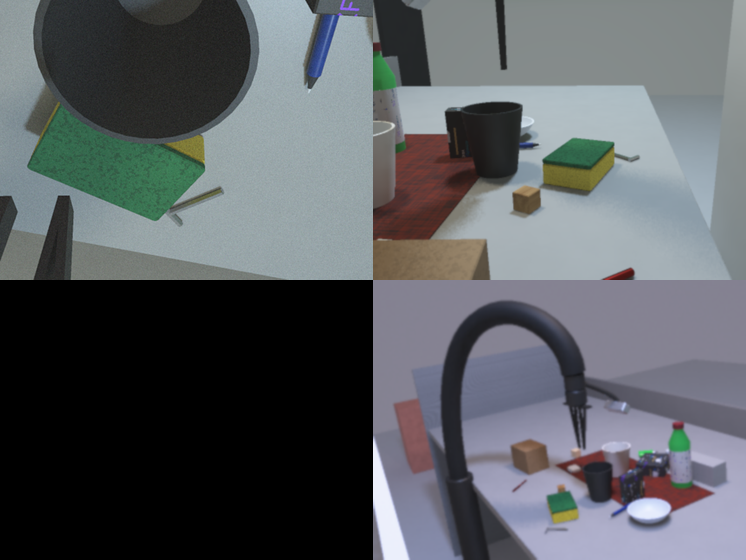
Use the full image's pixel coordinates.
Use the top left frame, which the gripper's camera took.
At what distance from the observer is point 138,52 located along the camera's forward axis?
0.696ft

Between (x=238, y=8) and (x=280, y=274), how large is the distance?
0.324m

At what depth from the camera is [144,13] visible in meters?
0.228

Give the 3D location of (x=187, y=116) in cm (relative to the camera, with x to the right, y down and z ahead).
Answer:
(0.0, -1.0, 17.9)

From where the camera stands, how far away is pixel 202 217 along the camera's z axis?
0.351 meters

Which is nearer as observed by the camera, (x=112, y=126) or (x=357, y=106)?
(x=112, y=126)

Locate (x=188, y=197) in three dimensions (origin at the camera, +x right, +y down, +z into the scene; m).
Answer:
(0.001, 0.048, 0.336)

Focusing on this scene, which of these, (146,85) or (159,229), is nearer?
(146,85)

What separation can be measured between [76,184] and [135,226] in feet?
0.330

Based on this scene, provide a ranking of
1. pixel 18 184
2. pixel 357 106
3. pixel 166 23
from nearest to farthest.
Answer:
pixel 166 23, pixel 357 106, pixel 18 184

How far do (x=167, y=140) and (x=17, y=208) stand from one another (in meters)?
0.227

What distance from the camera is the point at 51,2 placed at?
0.138 m

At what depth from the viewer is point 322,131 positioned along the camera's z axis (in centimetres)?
29.0

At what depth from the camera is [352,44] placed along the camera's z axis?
9.71 inches

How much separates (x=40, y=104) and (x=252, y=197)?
18.0cm

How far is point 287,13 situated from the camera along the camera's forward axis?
0.769 ft

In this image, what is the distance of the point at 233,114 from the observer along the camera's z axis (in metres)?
0.281
